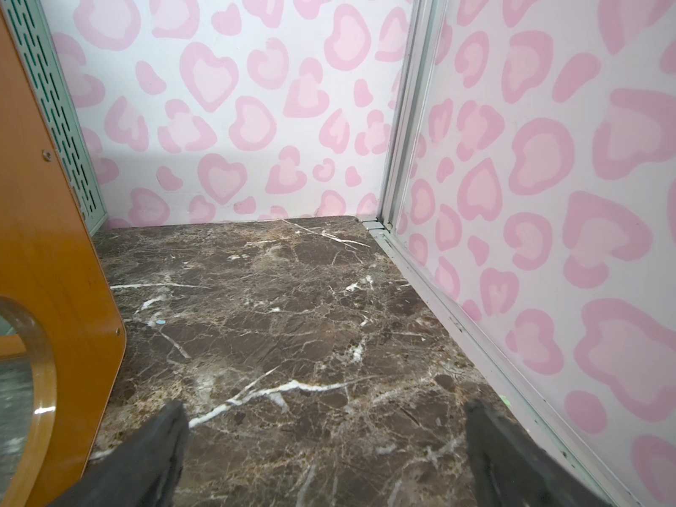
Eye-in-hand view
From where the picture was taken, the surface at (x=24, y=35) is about 28 cm away.
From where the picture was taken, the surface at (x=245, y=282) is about 33 cm away.
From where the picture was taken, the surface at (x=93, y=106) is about 36 cm away.
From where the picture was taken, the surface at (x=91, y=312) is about 19 cm away.
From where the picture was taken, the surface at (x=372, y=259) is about 41 cm away.
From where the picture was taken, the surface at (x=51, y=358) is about 15 cm away.
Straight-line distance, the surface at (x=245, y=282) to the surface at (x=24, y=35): 33 cm.
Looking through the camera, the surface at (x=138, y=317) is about 27 cm away.
